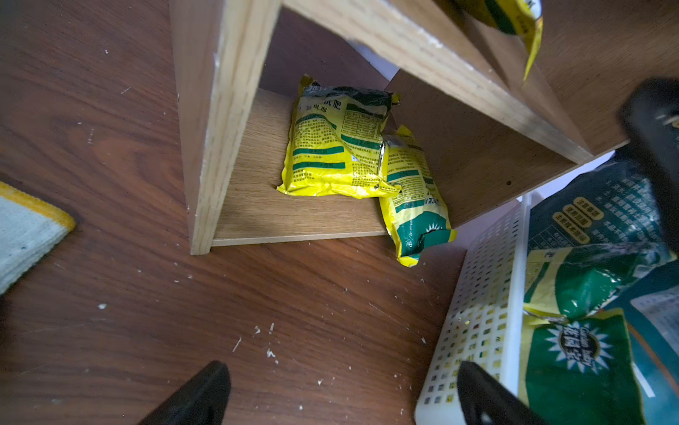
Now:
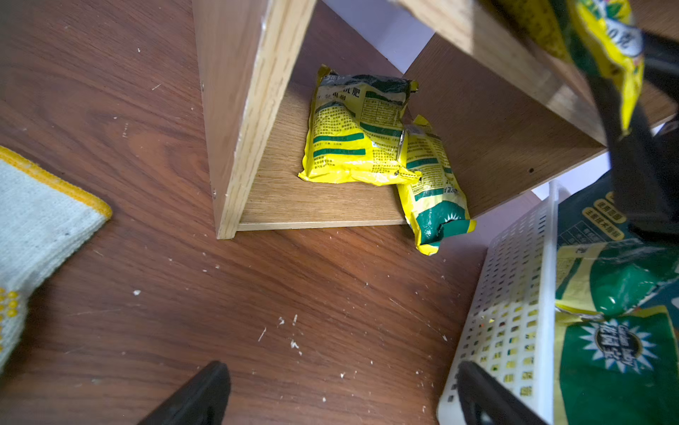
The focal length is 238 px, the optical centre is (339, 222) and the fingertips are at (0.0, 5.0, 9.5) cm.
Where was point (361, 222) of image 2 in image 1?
[342, 235]
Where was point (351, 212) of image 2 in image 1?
[332, 225]
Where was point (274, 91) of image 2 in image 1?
[235, 121]
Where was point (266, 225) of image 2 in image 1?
[243, 240]
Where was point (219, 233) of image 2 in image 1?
[193, 249]
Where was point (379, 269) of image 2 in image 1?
[359, 274]
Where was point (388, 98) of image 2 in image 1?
[369, 111]
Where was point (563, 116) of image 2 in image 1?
[533, 138]
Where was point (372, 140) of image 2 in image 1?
[353, 153]
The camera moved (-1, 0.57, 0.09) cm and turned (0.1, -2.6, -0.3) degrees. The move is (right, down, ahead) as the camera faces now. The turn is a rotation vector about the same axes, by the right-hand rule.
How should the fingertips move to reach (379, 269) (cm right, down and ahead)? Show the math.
Match in image 1: (359, 274)
Lens distortion: small
Corrected for the turn = (359, 274) rotated by (-0.1, 2.6, 0.3) degrees = (370, 275)
Disparity in x = 370 - 379 = -9 px, too small to triangulate
Depth ≈ 24.3 cm
Right of the camera ≈ 4.1 cm
Down from the camera ≈ 4.4 cm
Offset = (right, down, depth) - fingertips = (4.1, 4.4, 24.3) - (0.0, 5.0, 9.5) = (4.1, -0.6, 14.8) cm
If I closed now, would that point be between the fingertips? no
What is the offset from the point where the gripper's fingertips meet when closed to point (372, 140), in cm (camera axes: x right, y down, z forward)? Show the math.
Match in image 1: (353, 153)
Lens distortion: small, but non-square pixels can throw off triangulation
Depth ≈ 22.2 cm
Right of the camera ≈ 3.2 cm
Down from the camera ≈ -7.2 cm
Offset = (right, down, depth) - fingertips = (3.2, -7.2, 22.2) - (0.0, 5.0, 9.5) = (3.2, -12.2, 12.7) cm
If I closed now, would that point be between the fingertips? no
